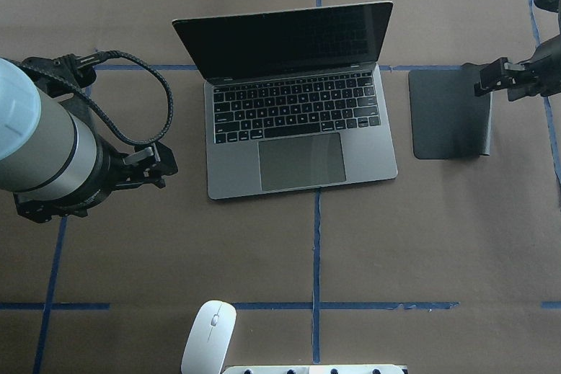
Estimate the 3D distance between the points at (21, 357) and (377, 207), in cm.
56.5
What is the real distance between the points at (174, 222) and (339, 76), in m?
0.37
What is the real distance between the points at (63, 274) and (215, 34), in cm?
45.5
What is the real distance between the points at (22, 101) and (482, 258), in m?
0.68
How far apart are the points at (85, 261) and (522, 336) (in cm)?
66.8
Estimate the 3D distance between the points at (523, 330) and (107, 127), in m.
0.74
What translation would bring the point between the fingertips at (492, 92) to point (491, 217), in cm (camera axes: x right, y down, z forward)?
-0.3, 20.1, -0.2
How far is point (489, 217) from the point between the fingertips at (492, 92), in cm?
20.1
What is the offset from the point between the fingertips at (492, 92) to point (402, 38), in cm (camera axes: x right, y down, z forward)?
-12.9, -10.7, 11.8
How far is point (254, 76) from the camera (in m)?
0.89
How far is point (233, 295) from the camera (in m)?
0.76
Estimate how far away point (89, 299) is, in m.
0.76
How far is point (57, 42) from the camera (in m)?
0.91
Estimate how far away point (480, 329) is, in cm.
74.7
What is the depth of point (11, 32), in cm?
92.6
